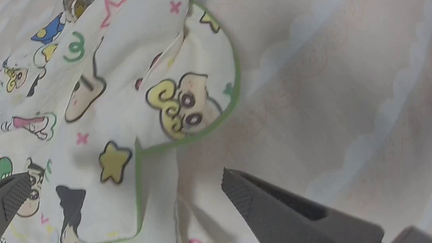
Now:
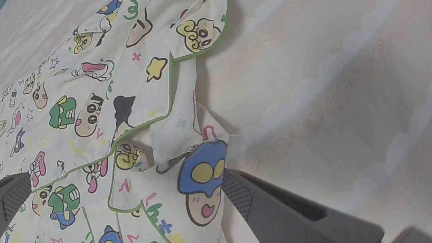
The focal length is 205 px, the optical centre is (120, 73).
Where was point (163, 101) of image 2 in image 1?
[127, 218]
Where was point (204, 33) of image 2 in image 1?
[189, 100]
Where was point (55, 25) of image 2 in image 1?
out of view
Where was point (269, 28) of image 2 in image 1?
[281, 88]
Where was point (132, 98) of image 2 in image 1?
[82, 193]
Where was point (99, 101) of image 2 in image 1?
[39, 171]
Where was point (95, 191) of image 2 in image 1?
out of view
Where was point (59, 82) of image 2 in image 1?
out of view
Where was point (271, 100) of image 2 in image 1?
hidden
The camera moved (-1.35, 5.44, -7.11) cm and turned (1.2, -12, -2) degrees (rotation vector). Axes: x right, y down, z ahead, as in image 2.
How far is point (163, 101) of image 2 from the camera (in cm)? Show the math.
Same point in image 1: (127, 218)
Lens distortion: too large to triangulate
Depth by eye ≈ 16.0 cm
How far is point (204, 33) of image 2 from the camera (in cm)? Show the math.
Same point in image 1: (189, 100)
Lens distortion: small
Without the rotation = (189, 100) rotated by (-1.2, 12, 2) degrees = (240, 111)
Parallax in y = 111 − 33 = 78 px
Pixels from centre = 111 − 73 = 38 px
Depth = (focal length × move down − pixels from centre × move ahead) ÷ parallax = (205 × 5.44 − 38 × (-7.11)) ÷ 78 = (1115.2 − (-270.18)) ÷ 78 = 1385.38 ÷ 78 = 17.8 cm
